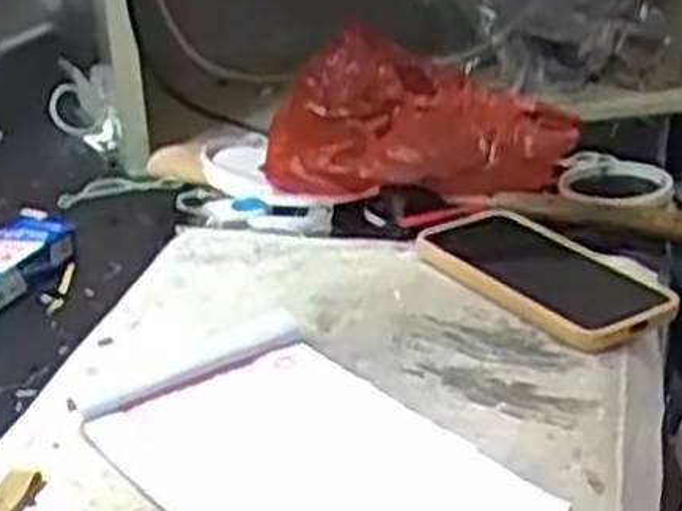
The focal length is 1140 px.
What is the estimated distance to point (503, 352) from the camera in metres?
0.621

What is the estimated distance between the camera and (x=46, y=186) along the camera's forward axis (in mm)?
951

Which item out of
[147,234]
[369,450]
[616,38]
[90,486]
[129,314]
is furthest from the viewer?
[616,38]

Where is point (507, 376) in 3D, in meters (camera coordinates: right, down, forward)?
(0.088, 0.063, 0.596)

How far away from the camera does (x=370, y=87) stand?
0.991m

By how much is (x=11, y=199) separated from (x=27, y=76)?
20.2cm

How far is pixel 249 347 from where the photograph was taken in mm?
618

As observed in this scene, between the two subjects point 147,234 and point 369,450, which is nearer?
point 369,450

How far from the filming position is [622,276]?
69.3 centimetres

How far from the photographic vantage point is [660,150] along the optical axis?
117.7 centimetres

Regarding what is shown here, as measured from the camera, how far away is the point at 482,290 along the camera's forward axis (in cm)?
67.3

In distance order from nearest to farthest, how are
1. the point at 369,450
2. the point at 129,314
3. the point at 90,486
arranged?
1. the point at 90,486
2. the point at 369,450
3. the point at 129,314

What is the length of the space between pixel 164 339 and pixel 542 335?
21.1cm

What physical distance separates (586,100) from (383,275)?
1.467 feet

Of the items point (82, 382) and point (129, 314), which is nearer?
point (82, 382)

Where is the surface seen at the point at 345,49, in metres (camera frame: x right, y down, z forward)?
(0.004, -0.178, 1.003)

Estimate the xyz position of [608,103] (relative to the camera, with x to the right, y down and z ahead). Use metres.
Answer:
(0.251, -0.143, 1.070)

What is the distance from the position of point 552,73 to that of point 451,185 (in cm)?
25.5

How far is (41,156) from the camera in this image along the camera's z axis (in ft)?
3.308

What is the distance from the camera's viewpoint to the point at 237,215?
0.822 metres

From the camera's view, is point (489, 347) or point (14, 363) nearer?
point (489, 347)

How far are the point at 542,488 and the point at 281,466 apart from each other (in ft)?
0.525

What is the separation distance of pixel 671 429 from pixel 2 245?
453 mm
